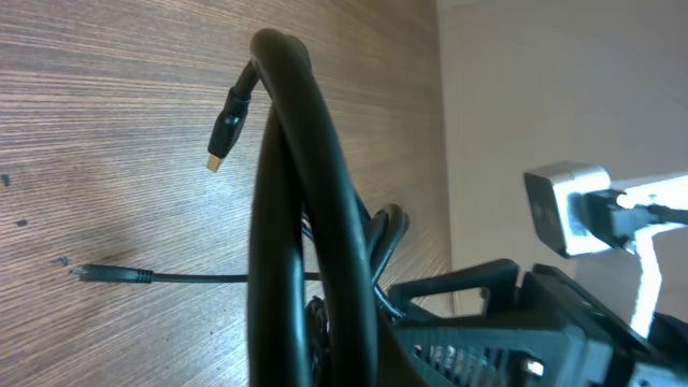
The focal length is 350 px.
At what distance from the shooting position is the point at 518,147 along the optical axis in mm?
764

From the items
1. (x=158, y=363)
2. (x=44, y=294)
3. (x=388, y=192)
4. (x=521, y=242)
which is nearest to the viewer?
(x=44, y=294)

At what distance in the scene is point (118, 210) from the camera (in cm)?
23.4

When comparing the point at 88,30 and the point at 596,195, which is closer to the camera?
the point at 596,195

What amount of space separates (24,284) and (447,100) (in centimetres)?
80.5

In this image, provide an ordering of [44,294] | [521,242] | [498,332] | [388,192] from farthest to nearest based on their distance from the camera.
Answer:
[521,242]
[388,192]
[44,294]
[498,332]

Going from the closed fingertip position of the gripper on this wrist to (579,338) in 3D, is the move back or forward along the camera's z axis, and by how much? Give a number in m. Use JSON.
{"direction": "forward", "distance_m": 0.040}

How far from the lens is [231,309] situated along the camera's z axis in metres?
0.312

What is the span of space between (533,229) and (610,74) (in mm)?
341

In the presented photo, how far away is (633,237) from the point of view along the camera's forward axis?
0.487 ft

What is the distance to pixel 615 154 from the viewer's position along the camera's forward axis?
2.221 feet

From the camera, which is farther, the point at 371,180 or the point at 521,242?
the point at 521,242

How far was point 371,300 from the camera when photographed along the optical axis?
0.205 feet

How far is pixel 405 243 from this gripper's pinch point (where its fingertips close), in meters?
0.556

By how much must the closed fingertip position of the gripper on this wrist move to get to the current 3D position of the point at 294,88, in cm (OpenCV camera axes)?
(-0.8, -5.3, -3.1)

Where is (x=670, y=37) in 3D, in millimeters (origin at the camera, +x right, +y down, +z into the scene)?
(572, -277, 608)

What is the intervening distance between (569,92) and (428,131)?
288mm

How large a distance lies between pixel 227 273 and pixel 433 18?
713mm

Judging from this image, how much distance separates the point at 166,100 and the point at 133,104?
0.025 meters

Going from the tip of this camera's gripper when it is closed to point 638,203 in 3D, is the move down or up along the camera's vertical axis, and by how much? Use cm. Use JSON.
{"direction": "up", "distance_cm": 3.0}

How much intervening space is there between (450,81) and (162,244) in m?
0.736

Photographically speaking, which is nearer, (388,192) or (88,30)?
(88,30)

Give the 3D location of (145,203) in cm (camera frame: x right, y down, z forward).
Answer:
(-14.3, 0.7, 24.9)

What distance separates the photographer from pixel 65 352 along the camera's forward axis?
209 millimetres

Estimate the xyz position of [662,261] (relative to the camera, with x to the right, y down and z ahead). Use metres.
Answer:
(0.586, 0.124, 0.636)

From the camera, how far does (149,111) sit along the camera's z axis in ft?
0.826

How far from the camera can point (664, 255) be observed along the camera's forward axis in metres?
0.633
